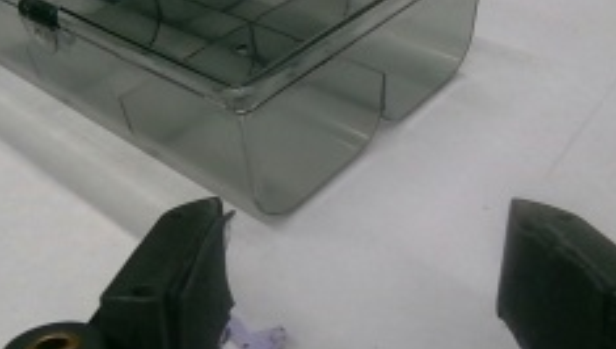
Q: Let me check the distance from the surface at (x=525, y=48) to the surface at (x=43, y=292).
A: roughly 20.8 cm
Q: Where along the depth axis is the surface at (x=323, y=148), counting from the camera?
A: roughly 17.5 cm
Q: distance from camera to the surface at (x=412, y=282)?
A: roughly 15.5 cm
Q: Say the depth of the surface at (x=465, y=177).
A: roughly 18.7 cm
Q: Could you estimate how far the surface at (x=525, y=48) is from the camera?
A: roughly 24.6 cm
Q: 9 cm: is the surface at (x=389, y=271) farther than that from the camera?
A: yes
Q: What's the distance from my viewpoint to the surface at (x=43, y=292)?
A: roughly 16.0 cm
